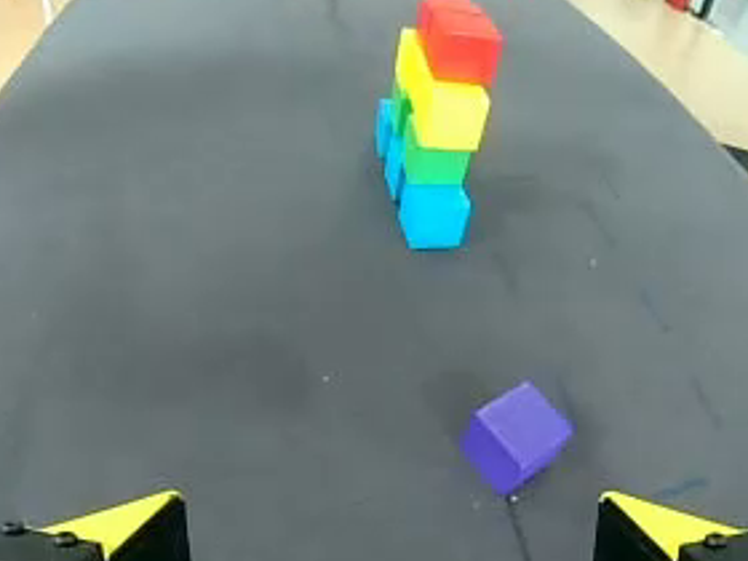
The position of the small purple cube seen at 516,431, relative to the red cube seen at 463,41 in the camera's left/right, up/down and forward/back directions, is 15 mm to the right, 177 mm down and 43 mm back.
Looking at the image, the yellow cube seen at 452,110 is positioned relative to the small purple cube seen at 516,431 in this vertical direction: up.
